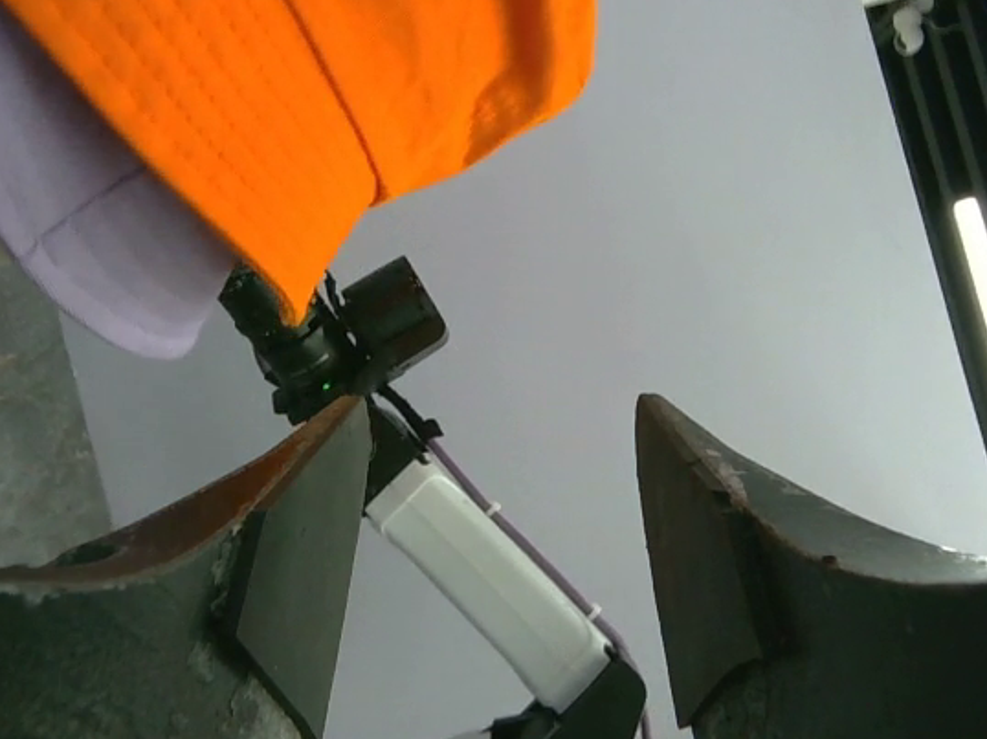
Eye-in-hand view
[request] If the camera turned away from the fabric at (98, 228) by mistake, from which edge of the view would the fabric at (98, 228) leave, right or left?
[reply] left
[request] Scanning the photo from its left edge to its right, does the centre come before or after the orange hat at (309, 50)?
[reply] after
